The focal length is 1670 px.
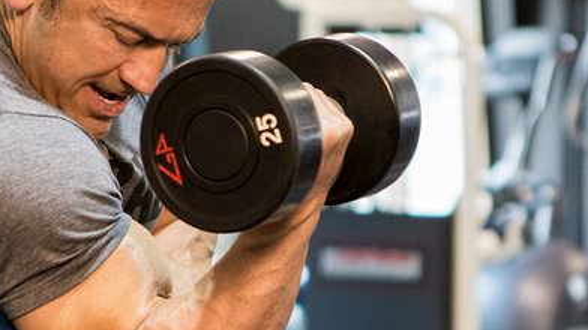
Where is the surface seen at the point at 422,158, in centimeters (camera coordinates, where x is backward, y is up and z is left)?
(-711, 3, -54)

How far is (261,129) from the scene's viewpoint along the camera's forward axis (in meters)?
1.21

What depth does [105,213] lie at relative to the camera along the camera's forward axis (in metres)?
1.28

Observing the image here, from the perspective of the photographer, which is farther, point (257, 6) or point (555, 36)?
point (555, 36)

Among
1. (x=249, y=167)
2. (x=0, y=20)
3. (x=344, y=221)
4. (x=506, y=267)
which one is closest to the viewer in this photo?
(x=249, y=167)

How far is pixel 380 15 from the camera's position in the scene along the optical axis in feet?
16.3

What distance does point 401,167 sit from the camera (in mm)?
1371

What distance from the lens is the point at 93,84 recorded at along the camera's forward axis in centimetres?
144

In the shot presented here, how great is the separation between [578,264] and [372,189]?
15.1ft

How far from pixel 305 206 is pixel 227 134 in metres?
0.08

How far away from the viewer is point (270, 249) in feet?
4.11

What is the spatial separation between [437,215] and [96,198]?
3560mm

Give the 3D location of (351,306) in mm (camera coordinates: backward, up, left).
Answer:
(-4921, -418, -170)

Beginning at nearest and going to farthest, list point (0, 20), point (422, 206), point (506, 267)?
1. point (0, 20)
2. point (506, 267)
3. point (422, 206)

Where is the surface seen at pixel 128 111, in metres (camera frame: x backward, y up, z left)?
(-1.61, 0.05, 0.16)

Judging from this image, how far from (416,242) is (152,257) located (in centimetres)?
348

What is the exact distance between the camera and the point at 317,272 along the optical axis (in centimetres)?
499

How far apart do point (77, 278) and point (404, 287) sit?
3.55 metres

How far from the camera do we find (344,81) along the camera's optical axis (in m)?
1.40

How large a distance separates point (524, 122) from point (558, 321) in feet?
3.78

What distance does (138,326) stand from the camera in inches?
49.6

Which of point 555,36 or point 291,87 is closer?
point 291,87

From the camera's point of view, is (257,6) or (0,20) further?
(257,6)
